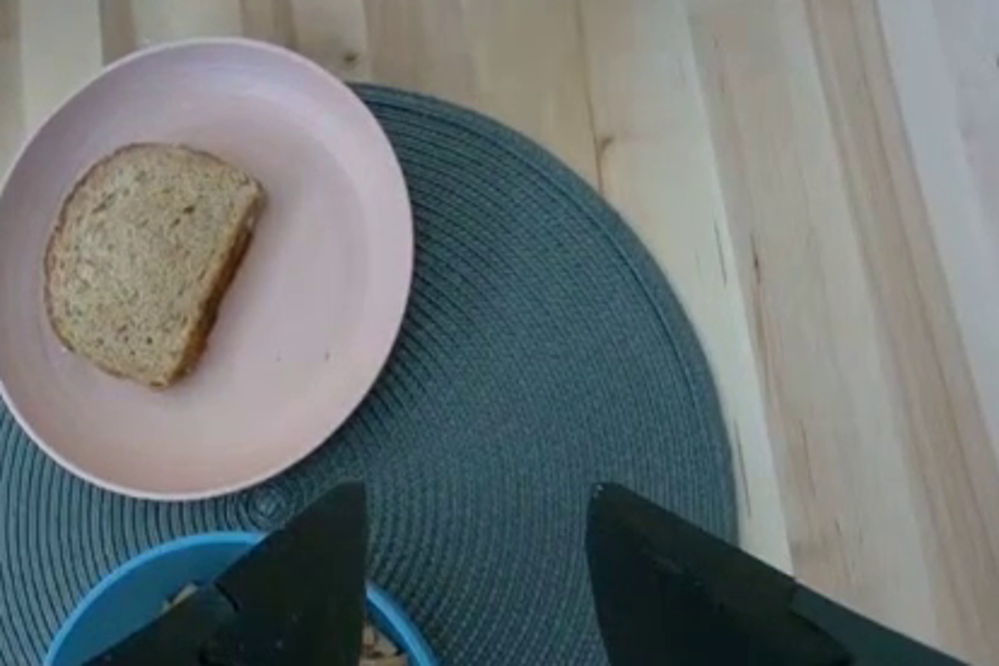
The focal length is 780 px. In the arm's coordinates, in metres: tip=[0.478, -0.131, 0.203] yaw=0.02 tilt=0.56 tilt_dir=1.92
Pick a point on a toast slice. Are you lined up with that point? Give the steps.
Toast slice: pixel (162, 206)
Going straight down, the gripper lands at: (541, 521)
Gap right in the picture ≈ -0.154 m
Gap up in the picture ≈ 0.133 m
Picture right, in the arm's axes = (cos(yaw), sin(yaw)) = (cos(0.02), sin(0.02)) = (1.000, 0.020)
Picture up, in the arm's axes = (-sin(yaw), cos(yaw)) = (-0.020, 1.000)
Move = gap right × picture right + gap up × picture up = -0.154 × (1.000, 0.020) + 0.133 × (-0.020, 1.000) = (-0.157, 0.130) m
New position = tip + move = (0.478, -0.131) + (-0.157, 0.130) = (0.321, -0.001) m
Distance to move = √((-0.157)² + 0.130²) = 0.204 m
Lined up (within 0.02 m)? 0.204 ≥ 0.02, so no
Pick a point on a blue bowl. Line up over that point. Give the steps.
Blue bowl: pixel (124, 602)
Going straight down, the gripper lands at: (541, 521)
Gap right in the picture ≈ -0.144 m
Gap up in the picture ≈ -0.027 m
Picture right, in the arm's axes = (cos(yaw), sin(yaw)) = (cos(0.02), sin(0.02)) = (1.000, 0.020)
Picture up, in the arm's axes = (-sin(yaw), cos(yaw)) = (-0.020, 1.000)
Move = gap right × picture right + gap up × picture up = -0.144 × (1.000, 0.020) + (-0.027) × (-0.020, 1.000) = (-0.143, -0.030) m
New position = tip + move = (0.478, -0.131) + (-0.143, -0.030) = (0.335, -0.161) m
Distance to move = √((-0.143)² + (-0.030)²) = 0.146 m
Already lined up (within 0.02 m)? 0.146 ≥ 0.02, so no
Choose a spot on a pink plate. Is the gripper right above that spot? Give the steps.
Pink plate: pixel (194, 440)
Going straight down, the gripper lands at: (541, 521)
Gap right in the picture ≈ -0.143 m
Gap up in the picture ≈ 0.034 m
Picture right, in the arm's axes = (cos(yaw), sin(yaw)) = (cos(0.02), sin(0.02)) = (1.000, 0.020)
Picture up, in the arm's axes = (-sin(yaw), cos(yaw)) = (-0.020, 1.000)
Move = gap right × picture right + gap up × picture up = -0.143 × (1.000, 0.020) + 0.034 × (-0.020, 1.000) = (-0.144, 0.031) m
New position = tip + move = (0.478, -0.131) + (-0.144, 0.031) = (0.334, -0.100) m
Distance to move = √((-0.144)² + 0.031²) = 0.147 m
Lined up (within 0.02 m)? 0.147 ≥ 0.02, so no
